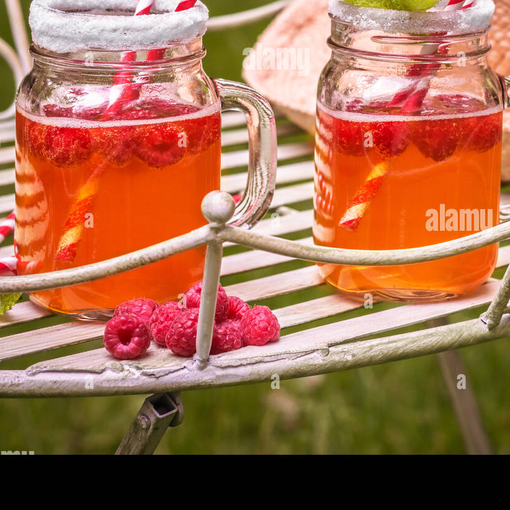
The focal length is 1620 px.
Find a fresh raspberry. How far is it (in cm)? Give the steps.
Location: (437, 136)
Edges: (411, 136), (463, 137)
Span in the image = √((463 - 411)² + (137 - 136)²) = 52 px
Physical span ≈ 2.1 cm
Distance = focal length · physical span / span in the image = 1620 · 2.1 / 52 = 65.4 cm
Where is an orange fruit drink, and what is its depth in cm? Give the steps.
Location: (113, 198)
Edges: (32, 295), (218, 104)
Span in the image = √((218 - 32)² + (295 - 104)²) = 267 px
Physical span ≈ 10.6 cm
Distance = focal length · physical span / span in the image = 1620 · 10.6 / 267 = 64.3 cm
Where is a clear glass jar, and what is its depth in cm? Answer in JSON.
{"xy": [121, 143], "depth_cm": 63.4}
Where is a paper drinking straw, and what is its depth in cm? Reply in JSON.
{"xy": [457, 3], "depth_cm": 65.7}
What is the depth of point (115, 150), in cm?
63.4
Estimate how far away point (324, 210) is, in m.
0.68
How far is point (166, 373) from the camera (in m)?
0.62
